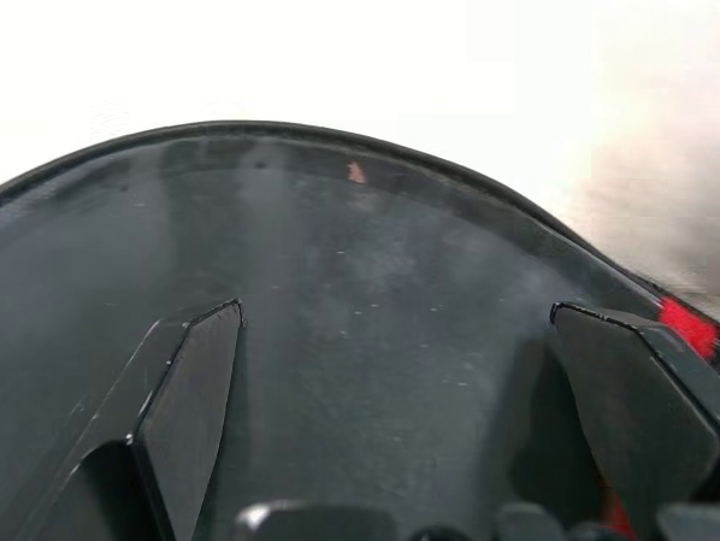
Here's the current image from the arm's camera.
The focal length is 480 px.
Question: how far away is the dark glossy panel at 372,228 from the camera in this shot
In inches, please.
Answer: 5.1

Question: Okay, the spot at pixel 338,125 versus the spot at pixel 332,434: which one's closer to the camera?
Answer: spot at pixel 332,434

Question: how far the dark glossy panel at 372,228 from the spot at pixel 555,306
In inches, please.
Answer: 2.0

